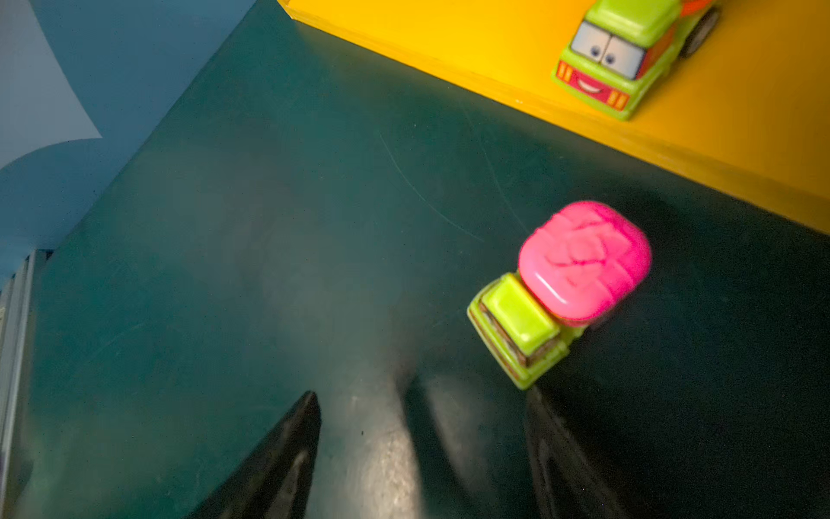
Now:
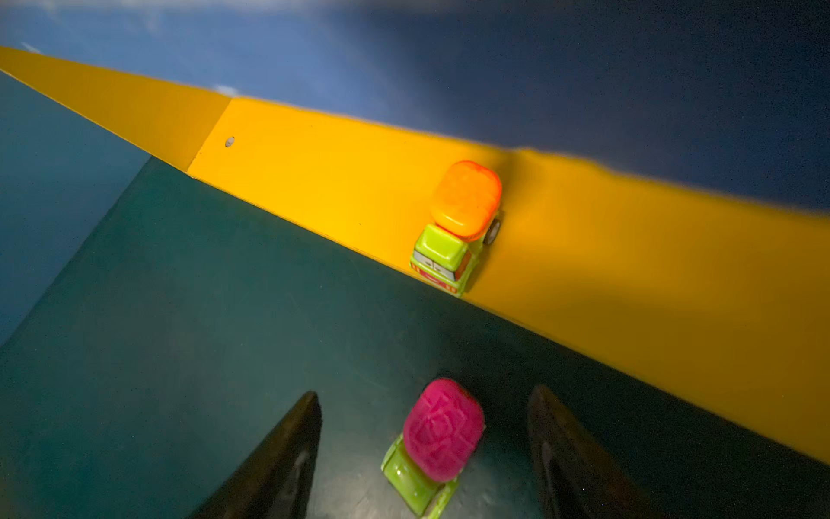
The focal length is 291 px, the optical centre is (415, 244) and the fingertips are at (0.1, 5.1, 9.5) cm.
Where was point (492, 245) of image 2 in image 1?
[691, 59]
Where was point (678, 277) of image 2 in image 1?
out of view
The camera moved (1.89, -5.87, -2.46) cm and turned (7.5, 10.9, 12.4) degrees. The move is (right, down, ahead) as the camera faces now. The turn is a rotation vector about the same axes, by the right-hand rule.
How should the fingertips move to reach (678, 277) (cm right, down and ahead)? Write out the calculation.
In image 1: out of view, so can't triangulate
Depth by eye ~ 11.7 cm
Right of the camera = (x - centre x) * depth / focal length = (678 - 415) * 11.7 / 291 = 10.6 cm
Down from the camera = (y - centre y) * depth / focal length = (277 - 244) * 11.7 / 291 = 1.3 cm
From the fingertips = (right, down, depth) - fingertips = (10.6, 1.3, 11.7) - (0.1, 5.1, 9.5) = (10.5, -3.8, 2.2) cm
Between the fingers? no
